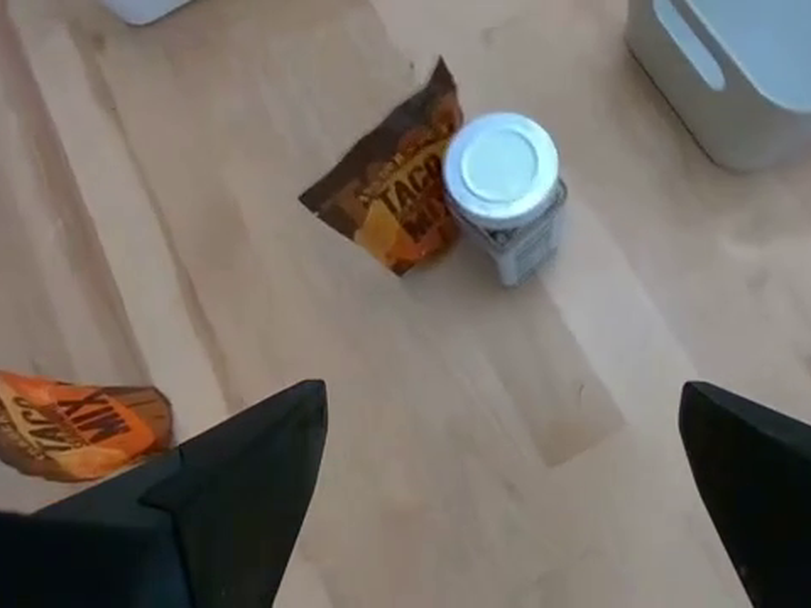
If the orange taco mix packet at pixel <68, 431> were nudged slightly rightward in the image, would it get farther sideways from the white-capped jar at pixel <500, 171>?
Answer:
no
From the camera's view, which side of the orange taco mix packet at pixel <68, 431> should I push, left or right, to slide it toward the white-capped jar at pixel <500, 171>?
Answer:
left
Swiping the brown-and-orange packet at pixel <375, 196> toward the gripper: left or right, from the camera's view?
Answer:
right
